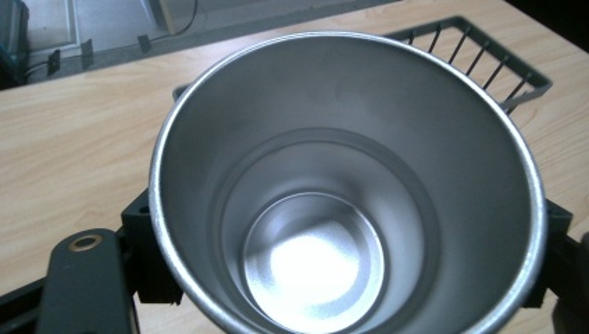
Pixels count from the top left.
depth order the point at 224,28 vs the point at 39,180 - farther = the point at 224,28
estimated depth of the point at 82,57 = 131.2cm
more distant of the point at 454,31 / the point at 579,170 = the point at 454,31
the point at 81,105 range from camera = 31.4cm
